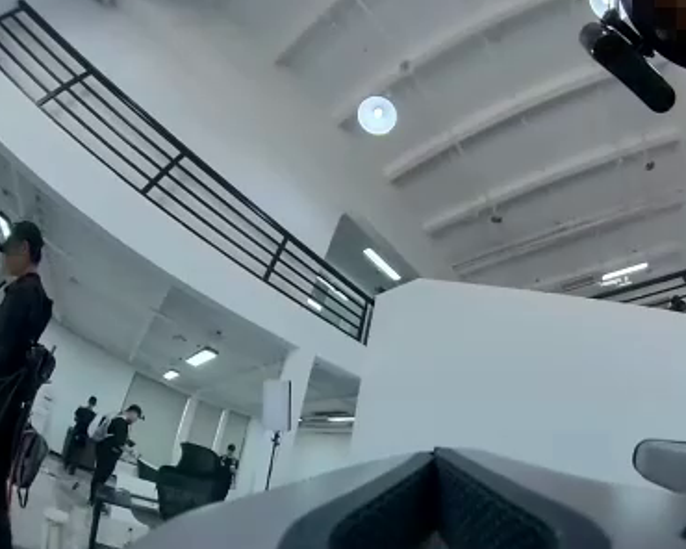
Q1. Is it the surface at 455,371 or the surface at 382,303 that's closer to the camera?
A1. the surface at 455,371

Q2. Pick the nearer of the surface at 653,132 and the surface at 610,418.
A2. the surface at 610,418

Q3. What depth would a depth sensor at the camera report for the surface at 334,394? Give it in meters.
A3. 4.45 metres

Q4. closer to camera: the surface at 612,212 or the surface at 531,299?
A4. the surface at 531,299

